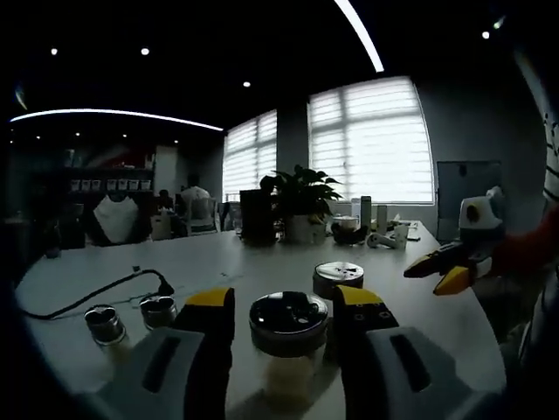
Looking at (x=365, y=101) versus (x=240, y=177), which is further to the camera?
(x=240, y=177)

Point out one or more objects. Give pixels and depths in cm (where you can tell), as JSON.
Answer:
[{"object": "potted plant", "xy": [301, 197], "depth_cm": 83.8}, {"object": "seasoning bottle", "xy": [288, 346], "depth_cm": 8.5}, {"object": "black cable", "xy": [96, 293]}]

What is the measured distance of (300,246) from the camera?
77.0 centimetres

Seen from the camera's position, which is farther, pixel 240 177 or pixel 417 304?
pixel 240 177

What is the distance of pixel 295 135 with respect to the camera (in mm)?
2849

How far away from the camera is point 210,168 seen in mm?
4646

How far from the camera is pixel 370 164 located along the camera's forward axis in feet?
7.090

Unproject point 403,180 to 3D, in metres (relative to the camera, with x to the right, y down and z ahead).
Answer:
(1.453, -0.331, 1.908)

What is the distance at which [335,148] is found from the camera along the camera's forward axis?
2464 millimetres

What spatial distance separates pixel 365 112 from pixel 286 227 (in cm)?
220.2

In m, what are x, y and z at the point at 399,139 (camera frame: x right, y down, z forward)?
(1.450, -0.859, 1.880)

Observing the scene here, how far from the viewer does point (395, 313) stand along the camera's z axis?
23.5 centimetres

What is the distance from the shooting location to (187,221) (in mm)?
2295

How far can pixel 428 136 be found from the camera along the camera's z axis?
5.279 ft

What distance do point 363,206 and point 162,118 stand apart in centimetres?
367.8

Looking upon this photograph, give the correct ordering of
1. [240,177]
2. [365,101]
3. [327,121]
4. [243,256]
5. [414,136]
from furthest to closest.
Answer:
[240,177] → [327,121] → [365,101] → [414,136] → [243,256]

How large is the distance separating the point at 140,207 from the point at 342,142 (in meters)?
2.462

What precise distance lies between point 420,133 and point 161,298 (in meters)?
2.599
